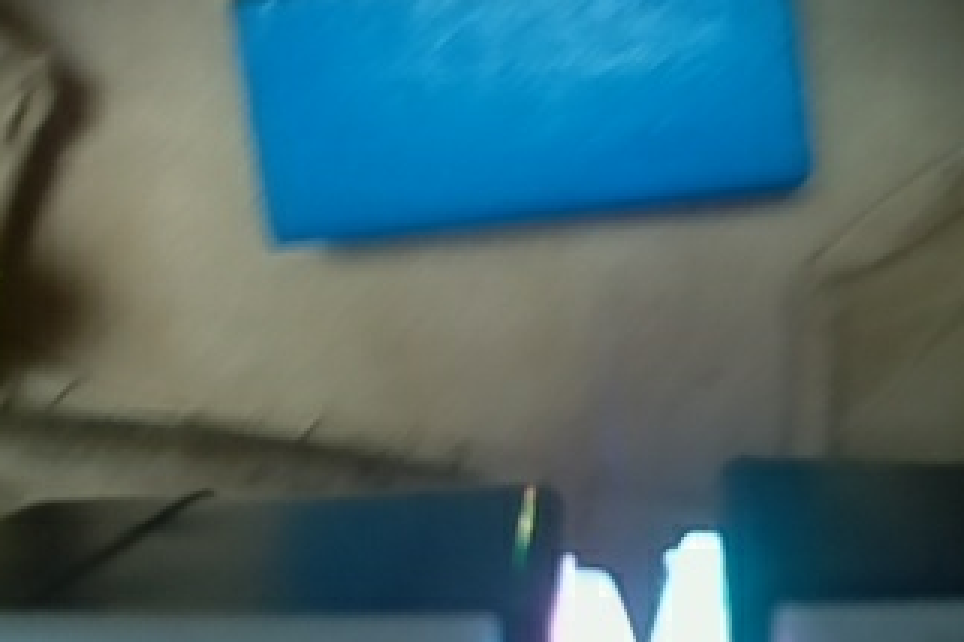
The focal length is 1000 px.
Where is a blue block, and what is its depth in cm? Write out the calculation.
Location: (610, 73)
Opposite edges: (251, 122), (798, 52)
Apparent size = sqrt((798 - 251)^2 + (122 - 52)^2) = 551 px
Real size: about 6.0 cm
Distance = focal length * real size / apparent size = 1000 * 6.0 / 551 = 10.9 cm
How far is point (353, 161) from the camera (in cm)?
10.9
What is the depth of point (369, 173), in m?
0.109
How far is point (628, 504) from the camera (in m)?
0.126
